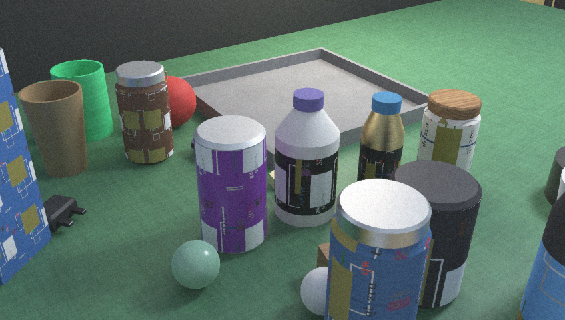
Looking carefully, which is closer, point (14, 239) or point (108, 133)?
point (14, 239)

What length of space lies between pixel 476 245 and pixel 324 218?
0.155 metres

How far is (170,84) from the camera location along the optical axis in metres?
0.720

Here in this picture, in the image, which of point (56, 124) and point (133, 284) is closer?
point (133, 284)

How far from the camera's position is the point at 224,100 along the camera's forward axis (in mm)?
832

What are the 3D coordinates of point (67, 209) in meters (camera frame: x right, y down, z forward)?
(-0.225, 0.052, 0.557)

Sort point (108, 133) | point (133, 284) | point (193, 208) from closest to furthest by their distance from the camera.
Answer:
1. point (133, 284)
2. point (193, 208)
3. point (108, 133)

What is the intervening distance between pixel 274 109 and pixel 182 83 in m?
0.149

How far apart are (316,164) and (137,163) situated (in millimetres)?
254

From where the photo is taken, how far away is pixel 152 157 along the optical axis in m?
0.654

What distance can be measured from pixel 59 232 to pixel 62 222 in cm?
1.3

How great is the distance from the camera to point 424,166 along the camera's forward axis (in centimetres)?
45.3

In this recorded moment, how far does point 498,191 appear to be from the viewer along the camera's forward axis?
2.036ft

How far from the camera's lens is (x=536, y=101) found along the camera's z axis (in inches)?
33.48

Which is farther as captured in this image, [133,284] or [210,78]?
[210,78]

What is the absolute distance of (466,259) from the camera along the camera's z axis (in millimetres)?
447

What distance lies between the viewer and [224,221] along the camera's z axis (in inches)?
19.48

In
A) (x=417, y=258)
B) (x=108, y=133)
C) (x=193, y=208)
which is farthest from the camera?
(x=108, y=133)

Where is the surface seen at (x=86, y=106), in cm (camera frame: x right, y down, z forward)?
(-25.4, -6.9, 69.0)

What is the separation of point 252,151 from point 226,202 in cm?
5.5

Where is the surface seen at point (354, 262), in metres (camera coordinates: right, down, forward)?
(0.044, 0.063, 0.329)

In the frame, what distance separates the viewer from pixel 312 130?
51.2 centimetres

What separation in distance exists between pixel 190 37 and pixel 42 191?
1.609 ft
